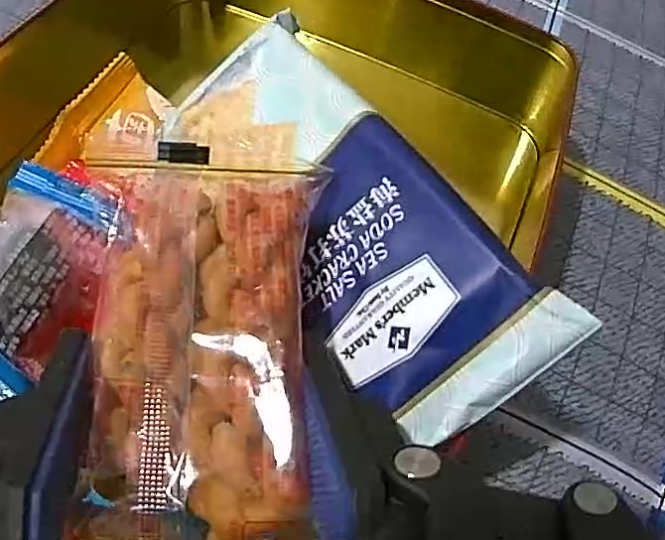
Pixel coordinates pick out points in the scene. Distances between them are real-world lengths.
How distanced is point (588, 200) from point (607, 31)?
12.5 cm

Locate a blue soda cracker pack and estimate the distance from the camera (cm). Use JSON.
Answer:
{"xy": [408, 283], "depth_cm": 12.8}

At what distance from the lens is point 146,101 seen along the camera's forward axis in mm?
188

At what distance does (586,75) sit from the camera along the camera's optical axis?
26.8 centimetres

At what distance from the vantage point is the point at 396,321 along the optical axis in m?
0.127

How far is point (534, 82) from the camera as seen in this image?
0.216m

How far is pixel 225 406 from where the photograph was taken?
3.98 inches

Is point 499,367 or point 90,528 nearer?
point 90,528

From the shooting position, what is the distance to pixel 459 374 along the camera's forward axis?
12.0 cm

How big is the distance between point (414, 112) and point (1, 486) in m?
0.208

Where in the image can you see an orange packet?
(125,124)

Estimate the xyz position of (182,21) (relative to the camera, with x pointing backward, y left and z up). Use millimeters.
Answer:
(-250, 65, 111)

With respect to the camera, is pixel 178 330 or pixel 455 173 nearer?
pixel 178 330

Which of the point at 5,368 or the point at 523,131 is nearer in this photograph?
the point at 5,368

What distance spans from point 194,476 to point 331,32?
20.4 centimetres

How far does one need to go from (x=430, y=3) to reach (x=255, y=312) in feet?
0.509

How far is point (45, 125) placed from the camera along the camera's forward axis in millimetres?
208

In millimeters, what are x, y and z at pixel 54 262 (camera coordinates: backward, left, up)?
(-128, 62, 1)

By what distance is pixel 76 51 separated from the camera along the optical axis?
0.204 meters
